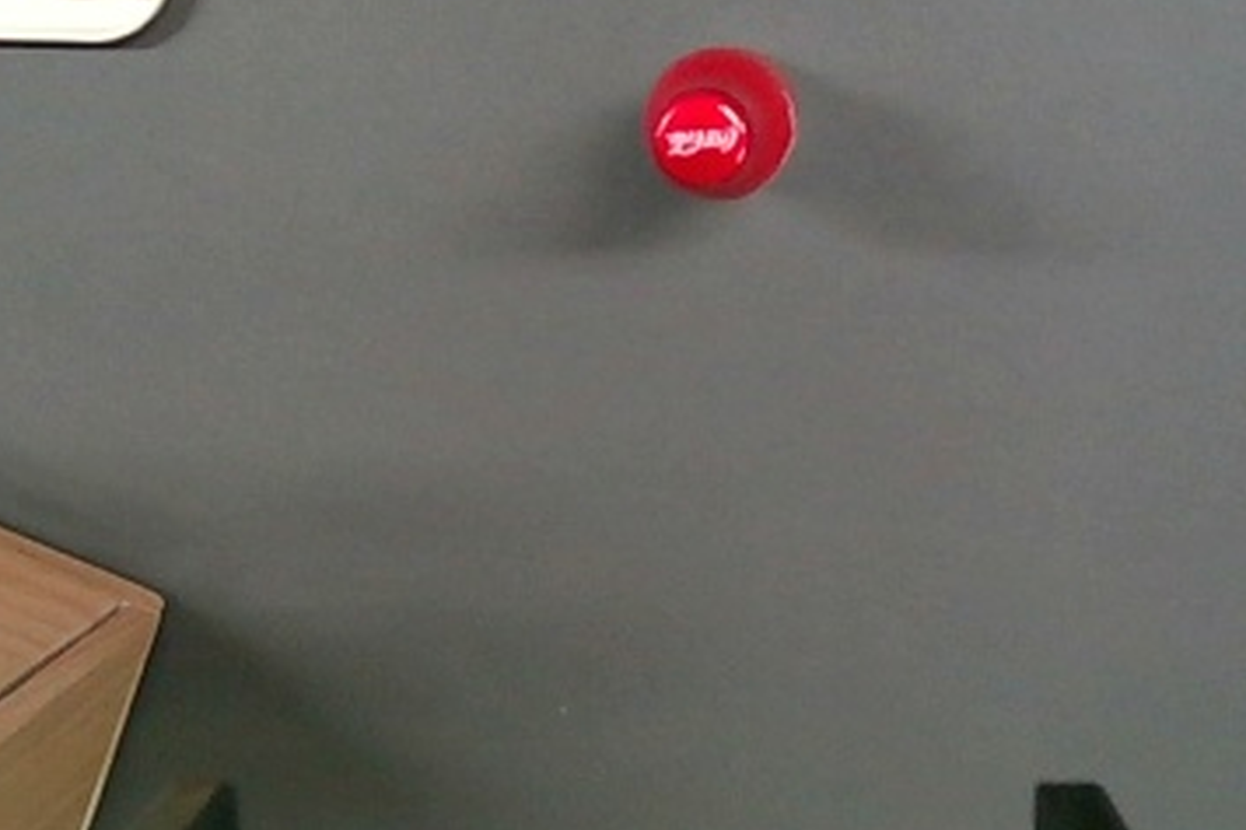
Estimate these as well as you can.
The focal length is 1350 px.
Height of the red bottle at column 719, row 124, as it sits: 19 cm
